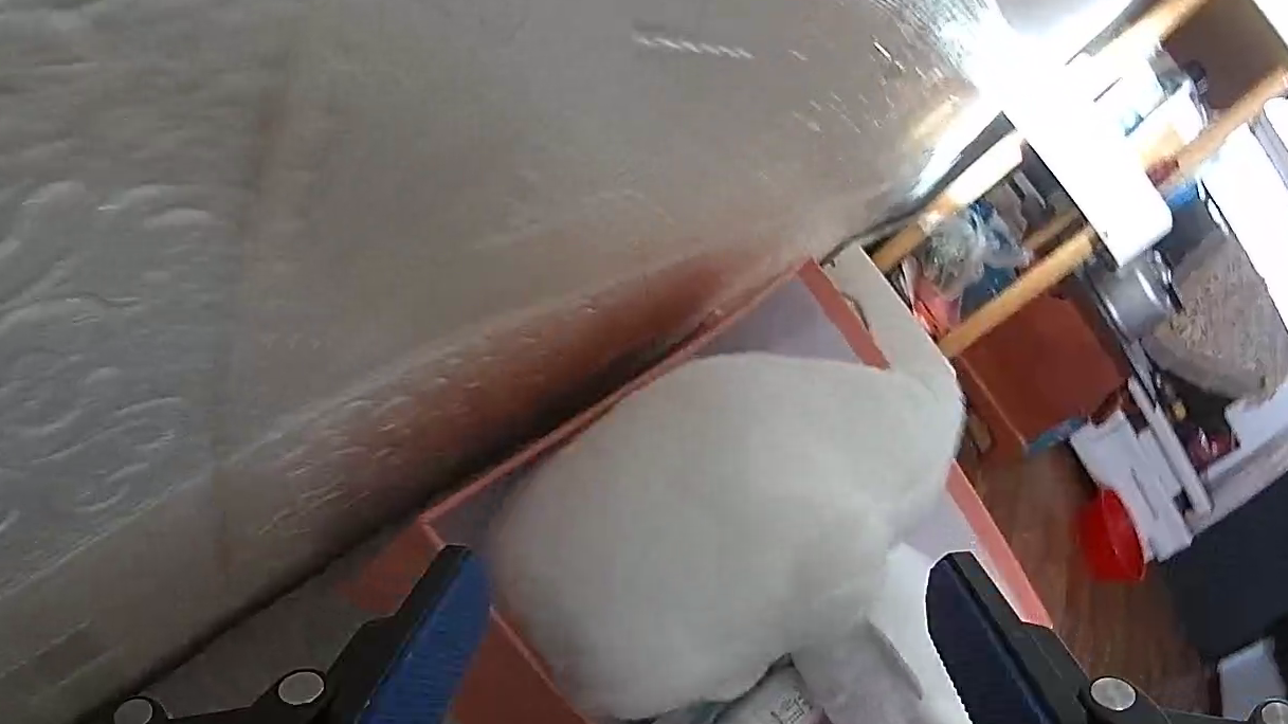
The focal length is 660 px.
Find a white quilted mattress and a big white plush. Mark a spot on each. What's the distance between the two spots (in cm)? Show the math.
White quilted mattress: at (223, 85), depth ~ 6.2 cm
Big white plush: at (730, 521), depth ~ 19.5 cm
Gap in the image plane ~ 10.8 cm
Depth gap = 19.5 - 6.2 = 13.3 cm
Distance = sqrt(gap in the image plane**2 + depth gap**2) = sqrt(10.8**2 + 13.3**2) = 17.1 cm
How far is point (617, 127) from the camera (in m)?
0.154
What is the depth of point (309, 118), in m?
0.081
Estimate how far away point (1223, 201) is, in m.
1.723
